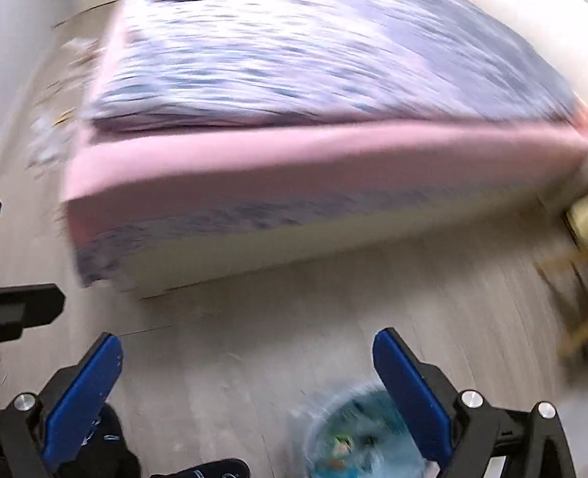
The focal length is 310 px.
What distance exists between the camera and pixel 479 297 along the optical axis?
936 mm

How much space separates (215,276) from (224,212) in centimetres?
36.0

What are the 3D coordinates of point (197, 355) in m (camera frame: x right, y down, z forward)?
(-0.251, 0.311, 0.743)

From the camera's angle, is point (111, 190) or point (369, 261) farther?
point (369, 261)

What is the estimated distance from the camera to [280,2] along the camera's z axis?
32.89 inches

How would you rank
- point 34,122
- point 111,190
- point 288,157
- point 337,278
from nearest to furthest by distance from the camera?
point 111,190 < point 288,157 < point 337,278 < point 34,122

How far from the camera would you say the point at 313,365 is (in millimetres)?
774

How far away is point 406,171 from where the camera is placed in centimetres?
56.9

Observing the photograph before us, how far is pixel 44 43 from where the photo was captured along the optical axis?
4.390ft

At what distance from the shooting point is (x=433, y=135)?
0.564m

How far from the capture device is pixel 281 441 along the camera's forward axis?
26.32 inches

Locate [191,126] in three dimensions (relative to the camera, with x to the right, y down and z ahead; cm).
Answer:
(-16.1, -18.4, 45.0)

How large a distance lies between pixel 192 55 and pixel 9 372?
42.53 inches

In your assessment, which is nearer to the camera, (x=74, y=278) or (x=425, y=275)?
(x=74, y=278)

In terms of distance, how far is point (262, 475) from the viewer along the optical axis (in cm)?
61.6

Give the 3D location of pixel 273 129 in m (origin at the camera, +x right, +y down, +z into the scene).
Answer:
(-0.030, -0.179, 0.477)

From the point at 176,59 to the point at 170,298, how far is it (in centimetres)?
63.1

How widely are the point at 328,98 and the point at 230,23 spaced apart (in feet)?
1.453

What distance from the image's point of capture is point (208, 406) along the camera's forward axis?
68.4 cm

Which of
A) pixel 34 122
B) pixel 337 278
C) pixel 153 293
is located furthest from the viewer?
pixel 34 122

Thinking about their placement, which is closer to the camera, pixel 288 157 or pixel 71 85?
pixel 288 157

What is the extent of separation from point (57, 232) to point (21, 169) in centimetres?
48.8

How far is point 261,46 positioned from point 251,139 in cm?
35.7
